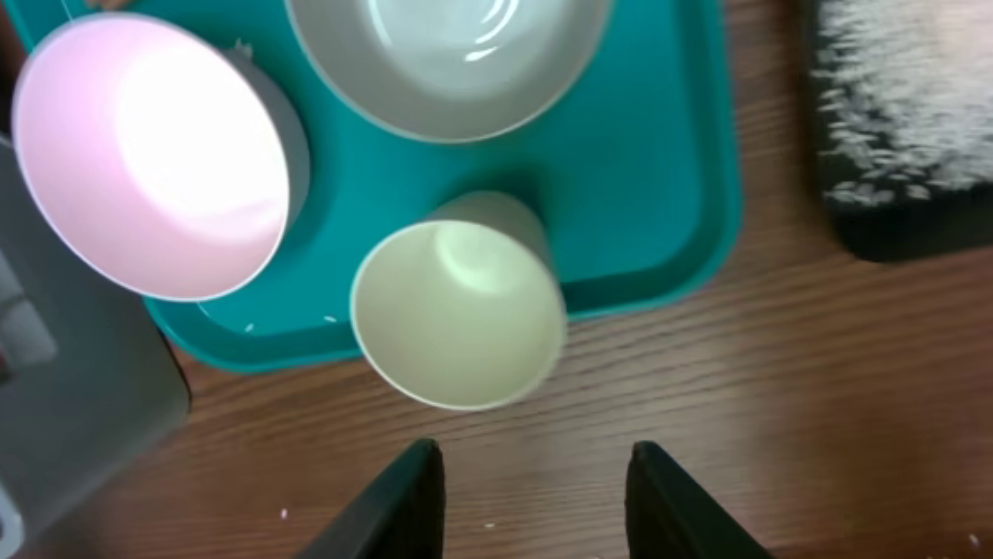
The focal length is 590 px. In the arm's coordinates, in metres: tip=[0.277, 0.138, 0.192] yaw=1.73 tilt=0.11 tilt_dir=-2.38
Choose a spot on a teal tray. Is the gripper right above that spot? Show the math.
Teal tray: pixel (619, 164)
Where the gripper would land: (559, 194)
Offset right in the image ≈ 0.027 m
Offset up in the image ≈ 0.016 m
Image right, in the arm's axes = (cos(yaw), sin(yaw)) = (cos(1.73), sin(1.73)) = (-0.159, 0.987)
Image up, in the arm's axes = (-sin(yaw), cos(yaw)) = (-0.987, -0.159)
Move = offset right * image right + offset up * image up = 0.027 * (-0.159, 0.987) + 0.016 * (-0.987, -0.159) = (-0.020, 0.024) m
Target = tip + move = (0.277, 0.138) + (-0.020, 0.024) = (0.257, 0.162) m
Length of the move = sqrt((-0.020)^2 + 0.024^2) = 0.031 m
Lined up (within 0.02 m)? 0.031 >= 0.02, so no
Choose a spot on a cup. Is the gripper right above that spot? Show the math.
Cup: pixel (456, 295)
Where the gripper would land: (559, 194)
Offset right in the image ≈ -0.042 m
Offset up in the image ≈ -0.033 m
Image right, in the arm's axes = (cos(yaw), sin(yaw)) = (cos(1.73), sin(1.73)) = (-0.159, 0.987)
Image up, in the arm's axes = (-sin(yaw), cos(yaw)) = (-0.987, -0.159)
Move = offset right * image right + offset up * image up = -0.042 * (-0.159, 0.987) + (-0.033) * (-0.987, -0.159) = (0.039, -0.036) m
Target = tip + move = (0.277, 0.138) + (0.039, -0.036) = (0.316, 0.102) m
Length of the move = sqrt(0.039^2 + (-0.036)^2) = 0.053 m
Lined up (within 0.02 m)? 0.053 >= 0.02, so no
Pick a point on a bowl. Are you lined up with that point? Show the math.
Bowl: pixel (452, 26)
Where the gripper would land: (559, 194)
Offset right in the image ≈ -0.049 m
Offset up in the image ≈ 0.075 m
Image right, in the arm's axes = (cos(yaw), sin(yaw)) = (cos(1.73), sin(1.73)) = (-0.159, 0.987)
Image up, in the arm's axes = (-sin(yaw), cos(yaw)) = (-0.987, -0.159)
Move = offset right * image right + offset up * image up = -0.049 * (-0.159, 0.987) + 0.075 * (-0.987, -0.159) = (-0.066, -0.060) m
Target = tip + move = (0.277, 0.138) + (-0.066, -0.060) = (0.211, 0.078) m
Length of the move = sqrt((-0.066)^2 + (-0.060)^2) = 0.089 m
Lined up (within 0.02 m)? 0.089 >= 0.02, so no
